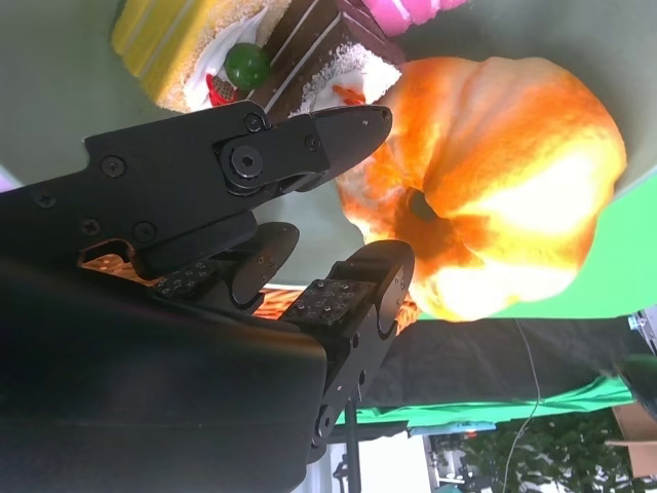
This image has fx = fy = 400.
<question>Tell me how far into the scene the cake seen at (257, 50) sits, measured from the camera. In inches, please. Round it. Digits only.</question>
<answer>5</answer>
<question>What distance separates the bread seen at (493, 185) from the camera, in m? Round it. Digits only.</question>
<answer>0.13</answer>
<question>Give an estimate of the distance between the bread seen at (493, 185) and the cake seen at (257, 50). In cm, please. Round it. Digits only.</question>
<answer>9</answer>
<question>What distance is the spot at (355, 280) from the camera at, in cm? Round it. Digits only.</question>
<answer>12</answer>
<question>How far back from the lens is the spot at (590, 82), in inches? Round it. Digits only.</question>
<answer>6</answer>
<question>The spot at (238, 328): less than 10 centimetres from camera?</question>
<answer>Yes</answer>
